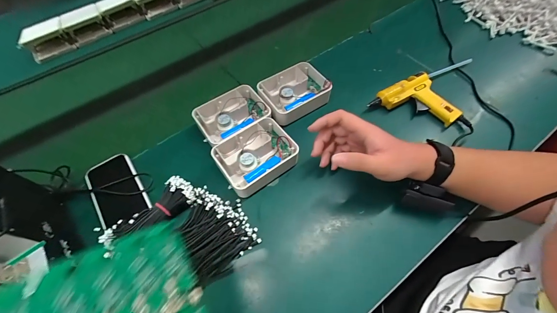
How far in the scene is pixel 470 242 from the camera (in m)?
0.51

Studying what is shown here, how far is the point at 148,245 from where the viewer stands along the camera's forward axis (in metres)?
0.22

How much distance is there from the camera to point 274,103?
0.50 meters

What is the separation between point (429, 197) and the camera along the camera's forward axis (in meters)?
0.37

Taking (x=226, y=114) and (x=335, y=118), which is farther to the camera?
(x=226, y=114)

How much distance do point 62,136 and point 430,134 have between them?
731 millimetres

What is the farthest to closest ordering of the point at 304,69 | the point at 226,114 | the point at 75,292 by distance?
the point at 304,69 > the point at 226,114 > the point at 75,292

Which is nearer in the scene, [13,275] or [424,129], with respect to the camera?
[13,275]

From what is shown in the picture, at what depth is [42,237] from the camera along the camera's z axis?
1.066 feet

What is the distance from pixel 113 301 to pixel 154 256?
41 millimetres

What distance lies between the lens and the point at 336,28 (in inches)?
34.90

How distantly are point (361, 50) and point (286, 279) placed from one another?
600mm

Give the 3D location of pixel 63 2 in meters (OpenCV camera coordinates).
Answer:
(-0.827, -0.592, 0.955)

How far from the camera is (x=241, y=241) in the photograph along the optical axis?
1.250ft

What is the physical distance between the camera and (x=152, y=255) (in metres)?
0.22

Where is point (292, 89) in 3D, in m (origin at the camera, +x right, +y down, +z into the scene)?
(0.028, -0.134, 0.497)

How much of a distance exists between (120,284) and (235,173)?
0.25 m

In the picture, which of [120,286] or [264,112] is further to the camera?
[264,112]

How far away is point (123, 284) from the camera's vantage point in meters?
0.20

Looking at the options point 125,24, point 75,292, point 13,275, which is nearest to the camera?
point 75,292

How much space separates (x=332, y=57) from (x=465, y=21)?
1.137 ft

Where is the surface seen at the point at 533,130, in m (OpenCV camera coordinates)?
(0.561, -0.057, 0.548)

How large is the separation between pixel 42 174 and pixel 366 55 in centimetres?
78.0
